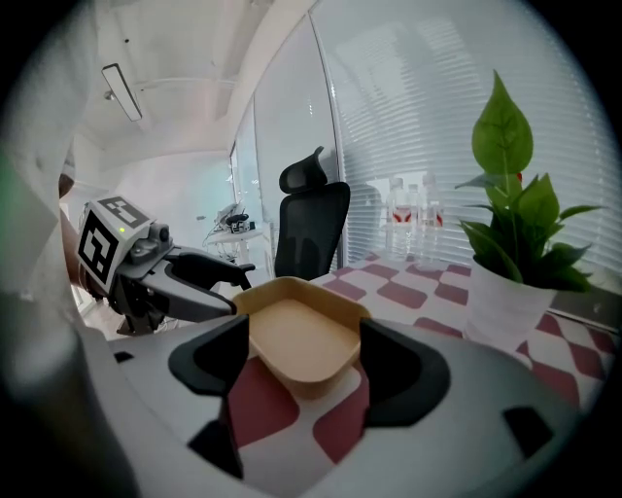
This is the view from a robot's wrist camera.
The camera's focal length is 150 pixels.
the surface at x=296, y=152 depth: 827 millimeters.
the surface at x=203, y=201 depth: 2590 millimeters.
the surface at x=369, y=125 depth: 436 millimeters.
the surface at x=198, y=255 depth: 183 millimeters.
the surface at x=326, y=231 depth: 556 millimeters.
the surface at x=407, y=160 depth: 379 millimeters.
